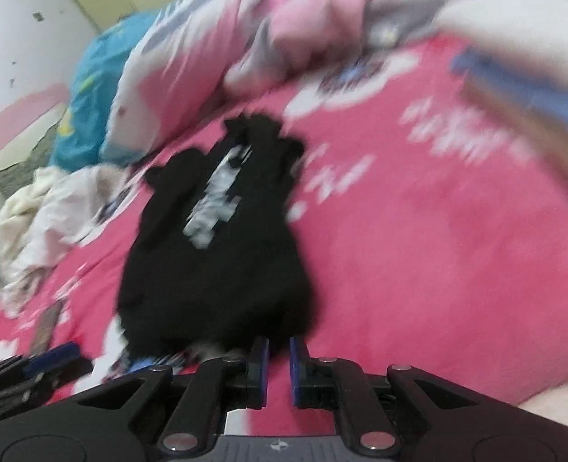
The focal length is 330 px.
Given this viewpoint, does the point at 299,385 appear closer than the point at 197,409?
No

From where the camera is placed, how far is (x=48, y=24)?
151.2 cm

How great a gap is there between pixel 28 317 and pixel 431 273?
2.590ft

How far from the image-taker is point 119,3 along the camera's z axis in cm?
178.7

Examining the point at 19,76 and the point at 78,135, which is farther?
the point at 19,76

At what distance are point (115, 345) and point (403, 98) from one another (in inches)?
17.96

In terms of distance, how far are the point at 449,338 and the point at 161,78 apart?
0.760m

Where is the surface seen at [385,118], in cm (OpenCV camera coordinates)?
(12.0, -13.5, 36.9)

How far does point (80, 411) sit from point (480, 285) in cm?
19.8

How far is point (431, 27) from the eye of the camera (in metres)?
0.509

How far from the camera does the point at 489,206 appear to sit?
0.204 meters

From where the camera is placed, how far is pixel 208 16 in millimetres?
642

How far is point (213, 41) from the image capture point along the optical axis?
2.182 ft

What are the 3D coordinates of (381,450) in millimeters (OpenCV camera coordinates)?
(19, 41, 52)

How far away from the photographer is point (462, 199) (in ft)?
0.730

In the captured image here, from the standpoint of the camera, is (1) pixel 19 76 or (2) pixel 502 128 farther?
(1) pixel 19 76

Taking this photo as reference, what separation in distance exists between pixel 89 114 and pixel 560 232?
106.3 cm

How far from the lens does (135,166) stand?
878mm

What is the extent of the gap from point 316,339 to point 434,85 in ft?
1.164

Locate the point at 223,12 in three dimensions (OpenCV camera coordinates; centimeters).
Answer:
(-13.4, -50.5, 64.2)

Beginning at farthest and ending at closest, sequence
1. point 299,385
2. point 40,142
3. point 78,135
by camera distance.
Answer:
point 40,142
point 78,135
point 299,385

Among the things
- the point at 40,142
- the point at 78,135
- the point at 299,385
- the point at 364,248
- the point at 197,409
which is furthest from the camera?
the point at 40,142

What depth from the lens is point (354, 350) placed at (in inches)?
7.47
